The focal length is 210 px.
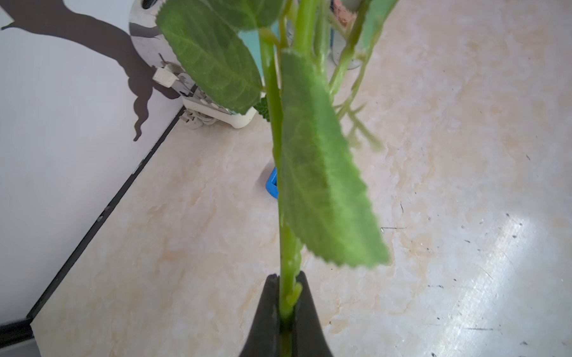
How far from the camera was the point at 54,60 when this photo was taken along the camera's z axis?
322 millimetres

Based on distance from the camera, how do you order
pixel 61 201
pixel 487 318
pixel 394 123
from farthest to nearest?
pixel 61 201 → pixel 394 123 → pixel 487 318

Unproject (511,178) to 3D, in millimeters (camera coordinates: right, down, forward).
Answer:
(307, -1, 296)

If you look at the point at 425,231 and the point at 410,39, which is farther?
the point at 410,39

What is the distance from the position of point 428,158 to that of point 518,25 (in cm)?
25.5

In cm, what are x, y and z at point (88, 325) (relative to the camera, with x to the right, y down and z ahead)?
(-38.4, 26.5, 41.9)

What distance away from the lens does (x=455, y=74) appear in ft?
1.13

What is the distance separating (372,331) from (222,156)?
363 millimetres

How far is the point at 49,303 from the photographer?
0.46 m

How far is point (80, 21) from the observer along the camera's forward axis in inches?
12.67

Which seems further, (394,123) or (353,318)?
(394,123)

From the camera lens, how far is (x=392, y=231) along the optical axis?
1.048 ft

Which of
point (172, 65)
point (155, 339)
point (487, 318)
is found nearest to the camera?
point (487, 318)

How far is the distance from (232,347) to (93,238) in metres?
0.38

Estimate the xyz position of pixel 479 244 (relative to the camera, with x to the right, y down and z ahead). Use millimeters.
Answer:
(254, 81, 289)

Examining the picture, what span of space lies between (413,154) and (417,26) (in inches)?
9.26

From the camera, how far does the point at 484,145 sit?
0.31 metres

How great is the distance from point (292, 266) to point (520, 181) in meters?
0.38

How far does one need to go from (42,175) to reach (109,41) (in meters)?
0.26

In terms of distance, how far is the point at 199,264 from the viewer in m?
0.39

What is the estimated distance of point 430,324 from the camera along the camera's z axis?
28.4 centimetres

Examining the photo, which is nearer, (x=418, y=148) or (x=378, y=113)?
(x=418, y=148)

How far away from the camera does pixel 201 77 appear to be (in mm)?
80
